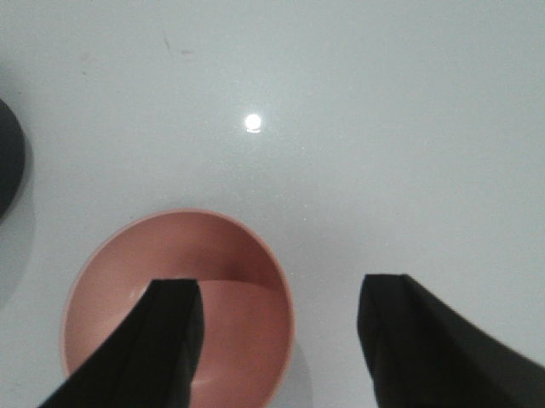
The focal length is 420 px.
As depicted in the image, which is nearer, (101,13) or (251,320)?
(251,320)

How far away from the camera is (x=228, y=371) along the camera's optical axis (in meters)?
0.273

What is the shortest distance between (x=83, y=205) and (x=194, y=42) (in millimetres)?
173

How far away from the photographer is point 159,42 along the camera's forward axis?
1.253 feet

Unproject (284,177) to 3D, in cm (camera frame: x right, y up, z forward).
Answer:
(1.2, 1.3, 32.7)

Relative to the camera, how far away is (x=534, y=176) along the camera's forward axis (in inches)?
12.43

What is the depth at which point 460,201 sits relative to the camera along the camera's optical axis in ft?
1.025

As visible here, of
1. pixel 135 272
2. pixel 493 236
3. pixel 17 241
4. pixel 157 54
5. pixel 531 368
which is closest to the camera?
pixel 531 368

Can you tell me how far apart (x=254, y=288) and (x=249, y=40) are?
0.735 feet

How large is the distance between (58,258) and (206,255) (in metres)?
0.119

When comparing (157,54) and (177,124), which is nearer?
(177,124)

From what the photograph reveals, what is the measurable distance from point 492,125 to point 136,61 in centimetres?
30.4

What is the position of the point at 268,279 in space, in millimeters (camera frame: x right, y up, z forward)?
(-1, -52, 257)

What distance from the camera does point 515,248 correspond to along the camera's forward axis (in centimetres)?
29.8

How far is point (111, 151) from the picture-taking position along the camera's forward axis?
1.132 ft

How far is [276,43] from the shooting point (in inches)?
14.72

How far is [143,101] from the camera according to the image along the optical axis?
0.361 metres

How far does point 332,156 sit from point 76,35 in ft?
0.866

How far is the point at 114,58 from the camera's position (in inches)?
14.93

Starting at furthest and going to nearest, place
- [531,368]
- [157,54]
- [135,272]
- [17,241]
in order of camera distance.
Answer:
[157,54]
[17,241]
[135,272]
[531,368]

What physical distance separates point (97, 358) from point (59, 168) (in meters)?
0.302

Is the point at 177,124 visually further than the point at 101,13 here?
No

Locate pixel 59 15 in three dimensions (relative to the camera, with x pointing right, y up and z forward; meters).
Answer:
(-0.200, 0.169, 0.401)
